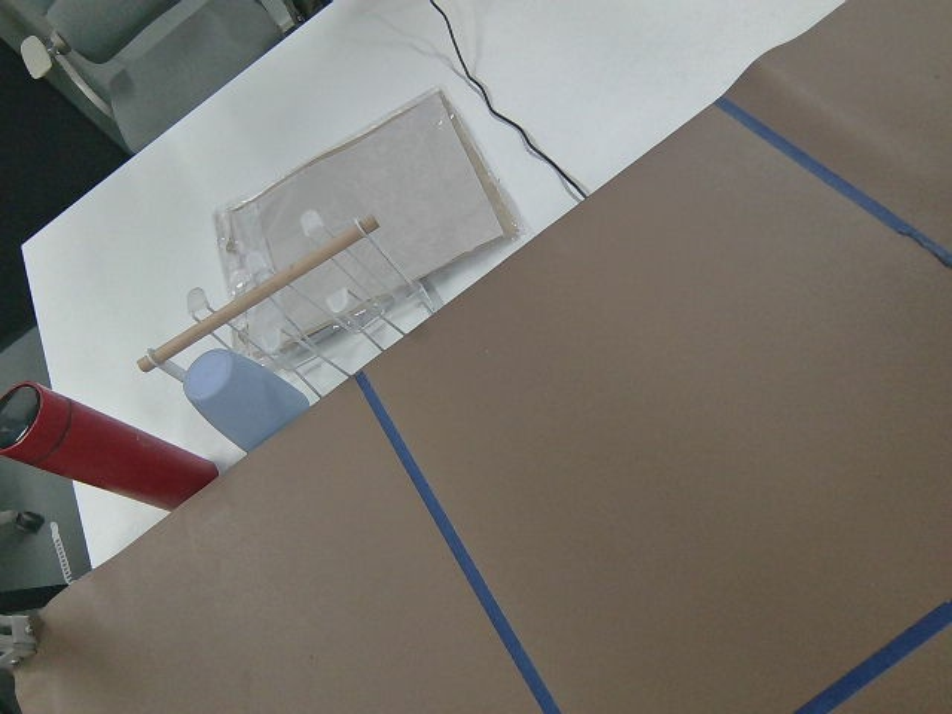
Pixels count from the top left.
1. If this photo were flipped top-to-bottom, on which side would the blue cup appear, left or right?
Left
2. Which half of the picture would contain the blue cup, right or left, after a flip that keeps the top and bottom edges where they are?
Right
